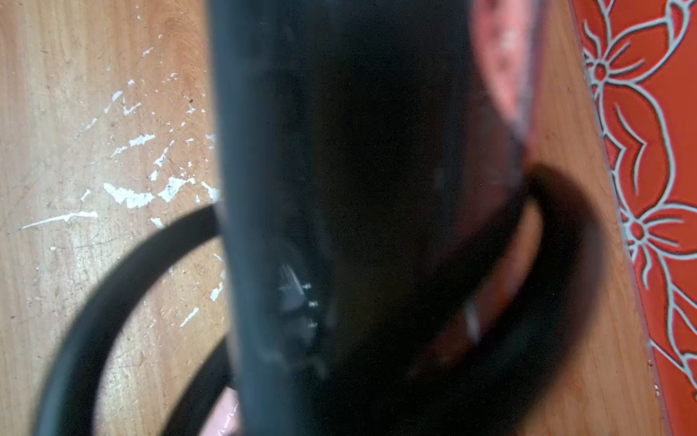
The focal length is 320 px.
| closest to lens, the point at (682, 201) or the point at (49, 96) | point at (49, 96) |
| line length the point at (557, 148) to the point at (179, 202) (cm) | 47 |
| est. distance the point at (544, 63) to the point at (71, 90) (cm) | 55 |
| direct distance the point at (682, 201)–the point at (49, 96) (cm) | 71 |
